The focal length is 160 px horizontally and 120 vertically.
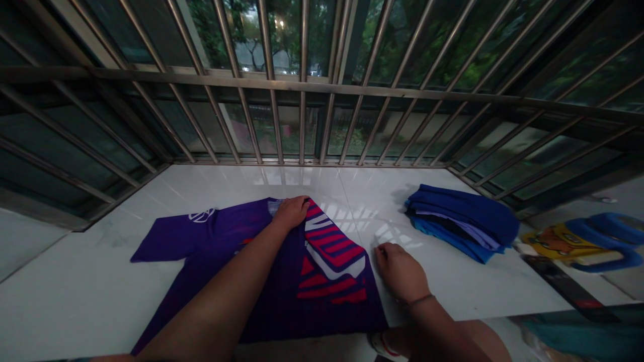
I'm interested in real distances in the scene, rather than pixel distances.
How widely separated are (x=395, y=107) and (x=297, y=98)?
15.01 inches

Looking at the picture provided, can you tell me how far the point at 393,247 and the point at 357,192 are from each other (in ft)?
2.000

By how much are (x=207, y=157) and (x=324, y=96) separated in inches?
26.87

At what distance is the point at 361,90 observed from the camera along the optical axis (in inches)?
20.31

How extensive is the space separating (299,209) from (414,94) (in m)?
0.641

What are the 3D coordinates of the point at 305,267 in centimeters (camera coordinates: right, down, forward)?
(-3.0, 30.7, 39.6)

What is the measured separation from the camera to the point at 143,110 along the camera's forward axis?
1.902ft

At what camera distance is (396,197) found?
2.106 feet

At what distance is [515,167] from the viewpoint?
0.652 metres

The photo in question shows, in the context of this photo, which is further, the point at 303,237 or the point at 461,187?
the point at 461,187

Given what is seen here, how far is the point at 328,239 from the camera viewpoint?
463 mm

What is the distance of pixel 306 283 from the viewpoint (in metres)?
0.362

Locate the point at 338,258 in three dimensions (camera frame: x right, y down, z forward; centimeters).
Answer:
(5.6, 29.6, 42.1)

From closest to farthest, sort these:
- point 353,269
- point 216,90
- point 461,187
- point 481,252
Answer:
point 353,269, point 481,252, point 216,90, point 461,187

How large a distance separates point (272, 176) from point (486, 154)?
3.447 feet

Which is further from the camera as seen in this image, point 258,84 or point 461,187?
point 461,187

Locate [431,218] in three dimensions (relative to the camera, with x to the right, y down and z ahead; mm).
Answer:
(361, 176, 494)

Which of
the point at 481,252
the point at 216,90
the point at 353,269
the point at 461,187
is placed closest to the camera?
the point at 353,269

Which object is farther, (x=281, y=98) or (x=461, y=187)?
(x=461, y=187)

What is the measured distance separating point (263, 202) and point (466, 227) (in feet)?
2.070

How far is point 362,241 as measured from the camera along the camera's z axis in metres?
0.472

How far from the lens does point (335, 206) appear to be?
112.3cm

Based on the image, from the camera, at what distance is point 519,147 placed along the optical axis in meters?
0.611
